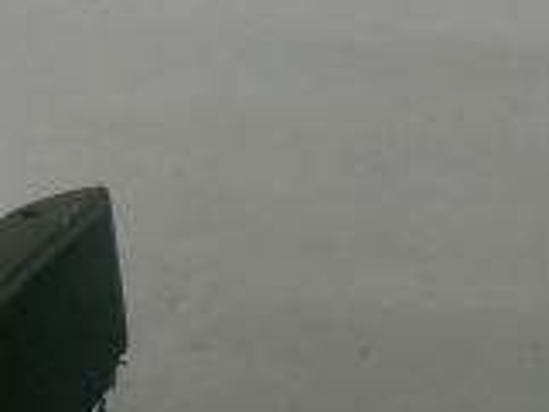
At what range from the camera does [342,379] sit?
135 millimetres

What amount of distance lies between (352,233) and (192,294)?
1.34 inches

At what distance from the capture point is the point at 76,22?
187mm

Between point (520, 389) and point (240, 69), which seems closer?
point (520, 389)

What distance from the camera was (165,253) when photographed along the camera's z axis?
153mm

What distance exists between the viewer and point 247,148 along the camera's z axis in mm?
163

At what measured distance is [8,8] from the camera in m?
0.19

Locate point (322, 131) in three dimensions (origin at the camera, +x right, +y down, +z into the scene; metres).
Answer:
(0.011, -0.016, 0.163)

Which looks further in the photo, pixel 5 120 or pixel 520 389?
pixel 5 120

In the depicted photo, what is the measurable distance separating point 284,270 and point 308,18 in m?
0.07

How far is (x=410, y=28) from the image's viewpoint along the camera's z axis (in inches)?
6.85

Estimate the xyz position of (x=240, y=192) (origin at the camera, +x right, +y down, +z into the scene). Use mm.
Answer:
(-7, -3, 158)

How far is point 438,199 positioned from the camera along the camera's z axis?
15.1cm

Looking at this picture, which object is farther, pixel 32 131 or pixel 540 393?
pixel 32 131

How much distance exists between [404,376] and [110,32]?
108 mm

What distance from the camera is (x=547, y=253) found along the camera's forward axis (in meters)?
0.14

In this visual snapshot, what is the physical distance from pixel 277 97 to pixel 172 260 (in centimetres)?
4.5

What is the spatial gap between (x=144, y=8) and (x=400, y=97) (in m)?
0.07

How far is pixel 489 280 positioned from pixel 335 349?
1.29 inches

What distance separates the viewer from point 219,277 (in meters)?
0.15

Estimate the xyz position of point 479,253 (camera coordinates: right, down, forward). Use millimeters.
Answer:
(41, 10, 144)
